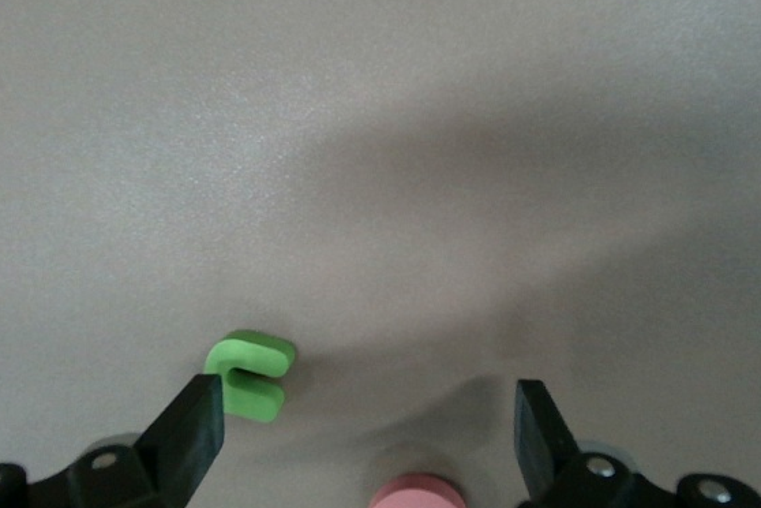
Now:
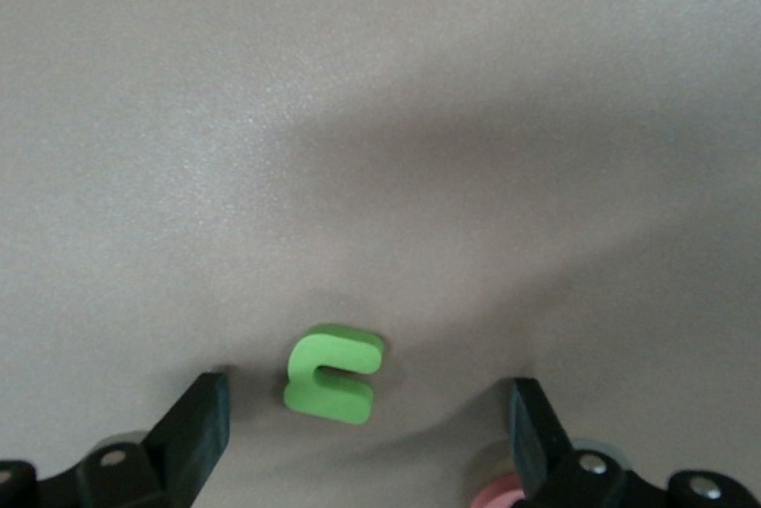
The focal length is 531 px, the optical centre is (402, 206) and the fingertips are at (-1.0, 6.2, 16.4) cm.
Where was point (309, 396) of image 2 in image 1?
[222, 395]
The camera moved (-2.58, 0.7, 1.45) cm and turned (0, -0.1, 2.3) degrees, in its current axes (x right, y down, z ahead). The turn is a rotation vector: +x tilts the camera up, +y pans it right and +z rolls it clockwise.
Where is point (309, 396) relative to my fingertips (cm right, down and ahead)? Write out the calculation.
Match in image 1: (222, 395)
Lens distortion: small
Corrected for the turn = (222, 395) rotated by (0, 0.1, -2.3) degrees = (231, 402)
Parallax in x = 231 − 309 = -78 px
Pixels from centre = 231 − 402 = -171 px
Depth = (focal length × move right − pixels from centre × move ahead) / parallax = (531 × (-2.58) − (-171) × 1.45) / (-78) = (-1369.98 − (-247.95)) / (-78) = -1122.03 / (-78) = 14.4 cm
Right of the camera = (x − centre x) × depth / focal length = (309 − 402) × 14.4 / 531 = -2.5 cm
Down from the camera = (y − centre y) × depth / focal length = (396 − 206) × 14.4 / 531 = 5.2 cm
Offset = (right, down, depth) − fingertips = (-2.5, 5.2, 14.4) − (-1.0, 6.2, 16.4) = (-1.5, -1.0, -2.0) cm
Between the fingers? maybe
